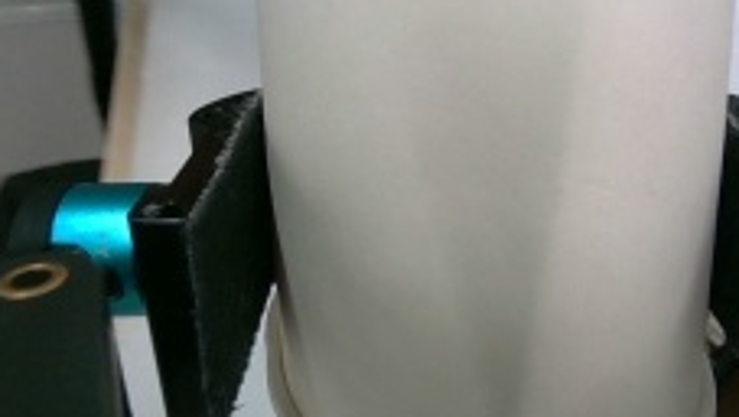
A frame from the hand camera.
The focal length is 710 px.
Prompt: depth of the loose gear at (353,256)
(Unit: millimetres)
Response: loose gear not found

Prompt: Which has the larger distance to the camera, pixel (183,128) or pixel (502,112)?
Response: pixel (183,128)

Prompt: Estimate how far the cup at (496,83) lies from pixel (737,30) in the physical scene. (Unit: millimetres)
Response: 275 mm

Prompt: How distant is pixel (196,369) from pixel (558,245) (millimetres)?
Response: 43 mm

